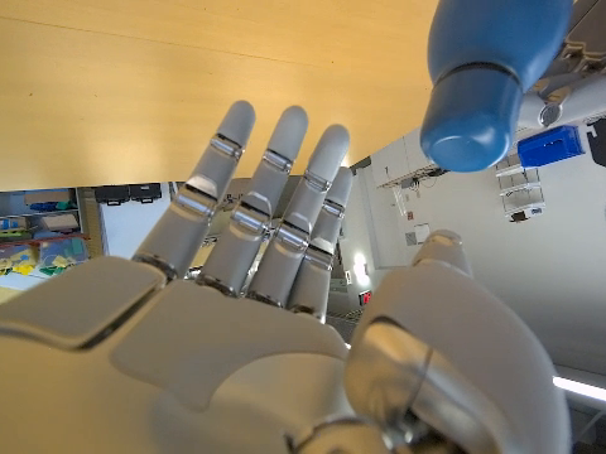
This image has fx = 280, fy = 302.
Can you tell how far the spot at 251,160 is from the camera?
1: 260.2 cm
2: 137.2 cm
2
quick check: the spot at 138,63 or the spot at 158,124 closer to cam?
1: the spot at 138,63
2: the spot at 158,124
1
distance from camera to the spot at 255,153?
1: 86.0 cm
2: 126.9 cm
2
Need the closer of the spot at 42,144 and the spot at 186,77 to the camera.
1: the spot at 42,144
2: the spot at 186,77
2
